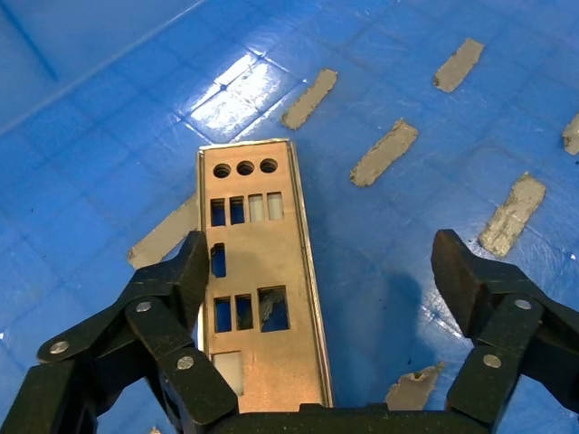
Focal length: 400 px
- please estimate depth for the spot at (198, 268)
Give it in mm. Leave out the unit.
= 139
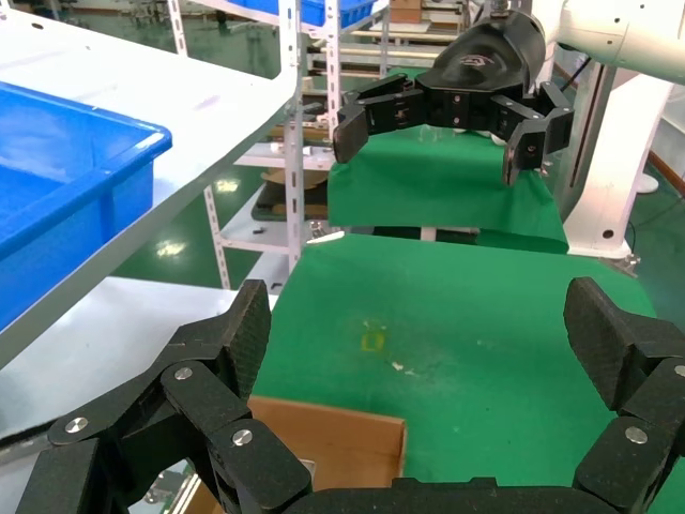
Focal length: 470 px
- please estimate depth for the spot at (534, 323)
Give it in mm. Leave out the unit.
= 696
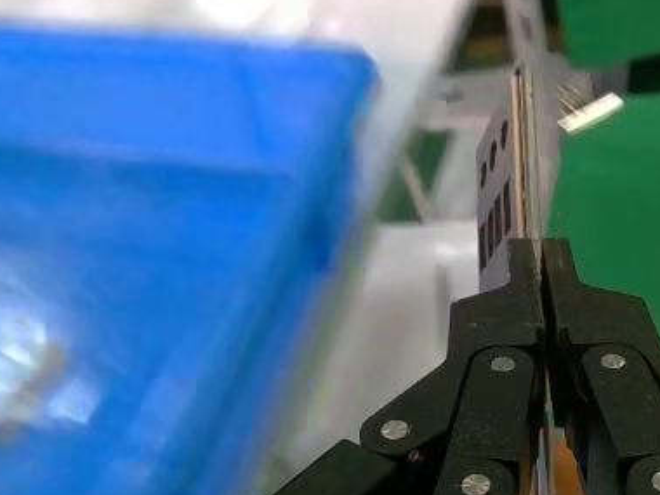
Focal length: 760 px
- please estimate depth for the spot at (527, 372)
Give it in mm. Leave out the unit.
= 114
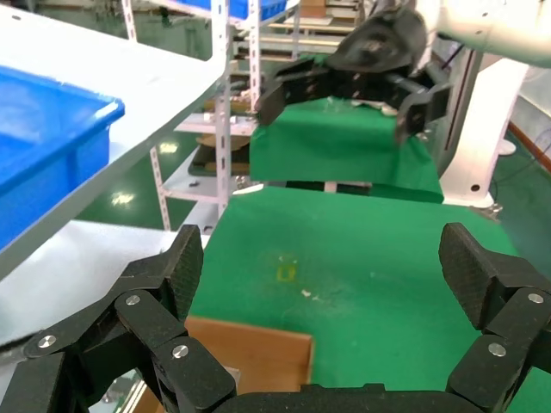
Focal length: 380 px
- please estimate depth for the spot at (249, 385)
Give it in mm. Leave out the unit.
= 483
